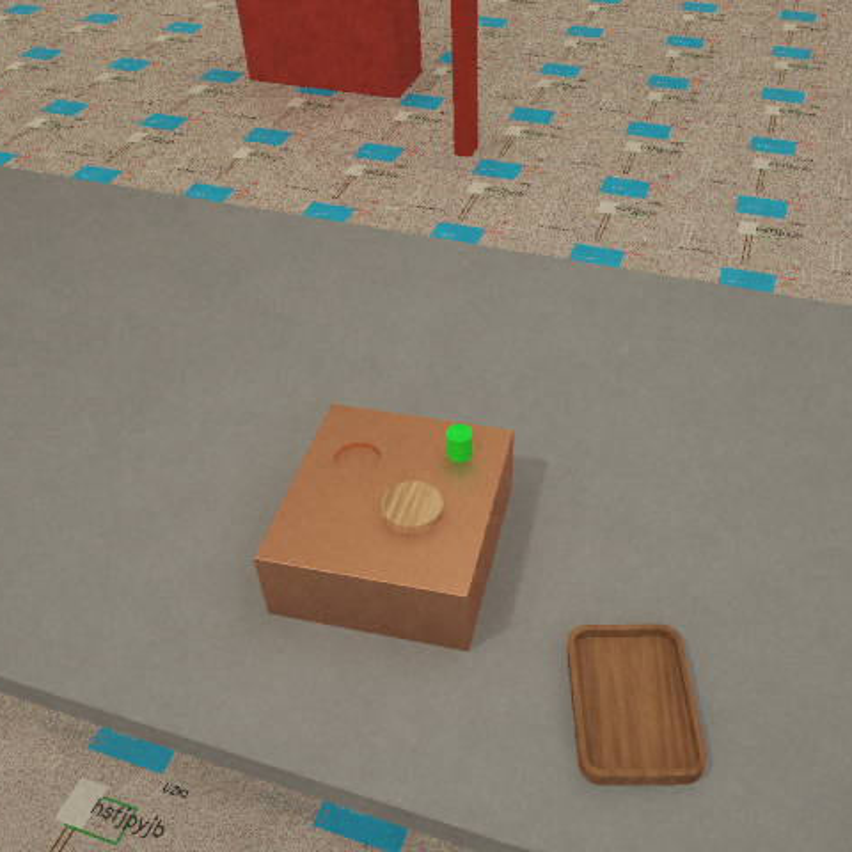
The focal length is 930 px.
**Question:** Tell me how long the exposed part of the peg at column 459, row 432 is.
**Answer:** 2.1 cm

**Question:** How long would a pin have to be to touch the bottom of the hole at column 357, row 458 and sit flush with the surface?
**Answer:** 0.5 cm

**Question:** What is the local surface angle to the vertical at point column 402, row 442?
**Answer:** 90°

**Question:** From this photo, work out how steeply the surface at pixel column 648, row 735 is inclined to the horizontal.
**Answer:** 0°

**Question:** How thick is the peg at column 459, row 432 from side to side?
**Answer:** 1.9 cm

